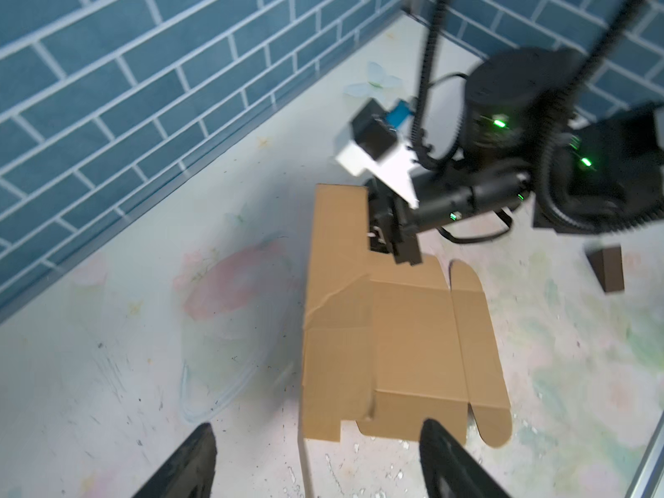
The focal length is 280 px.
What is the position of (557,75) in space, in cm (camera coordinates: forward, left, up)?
(20.4, -15.1, 10.8)

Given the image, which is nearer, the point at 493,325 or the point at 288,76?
the point at 493,325

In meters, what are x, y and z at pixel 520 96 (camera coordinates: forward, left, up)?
(0.205, -0.128, 0.097)

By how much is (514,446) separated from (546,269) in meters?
0.238

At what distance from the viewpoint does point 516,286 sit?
1.381ft

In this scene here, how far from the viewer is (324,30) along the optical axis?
55.8 cm

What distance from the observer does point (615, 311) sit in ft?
1.358

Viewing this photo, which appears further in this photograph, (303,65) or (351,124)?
(303,65)

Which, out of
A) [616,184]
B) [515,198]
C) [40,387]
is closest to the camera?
[616,184]

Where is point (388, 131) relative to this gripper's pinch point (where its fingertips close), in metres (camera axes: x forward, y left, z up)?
(0.134, -0.048, 0.141)

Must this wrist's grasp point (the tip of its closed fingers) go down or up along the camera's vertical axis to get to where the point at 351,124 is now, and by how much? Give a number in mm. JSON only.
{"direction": "up", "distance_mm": 151}

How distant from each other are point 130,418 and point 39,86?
1.196 feet

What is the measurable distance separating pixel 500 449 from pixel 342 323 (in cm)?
28.6

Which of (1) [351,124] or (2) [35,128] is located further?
(2) [35,128]

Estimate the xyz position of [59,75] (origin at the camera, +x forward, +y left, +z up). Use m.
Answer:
(0.293, 0.291, 0.173)

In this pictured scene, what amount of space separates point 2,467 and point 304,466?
367 mm

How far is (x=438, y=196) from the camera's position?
0.265 m

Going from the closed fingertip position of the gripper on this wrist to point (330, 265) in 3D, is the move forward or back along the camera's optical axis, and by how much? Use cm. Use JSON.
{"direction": "forward", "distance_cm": 15.3}

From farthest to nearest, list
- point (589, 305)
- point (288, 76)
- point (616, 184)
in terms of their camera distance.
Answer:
point (288, 76)
point (589, 305)
point (616, 184)

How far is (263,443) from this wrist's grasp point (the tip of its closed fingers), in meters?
0.296

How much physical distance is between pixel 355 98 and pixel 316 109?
7.9cm

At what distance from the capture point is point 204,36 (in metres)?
0.394

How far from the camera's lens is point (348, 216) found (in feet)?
0.889

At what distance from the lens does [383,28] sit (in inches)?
25.53

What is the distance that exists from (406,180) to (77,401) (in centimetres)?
46.8

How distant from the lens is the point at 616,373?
380 millimetres

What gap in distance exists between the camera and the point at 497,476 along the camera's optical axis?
0.325 metres
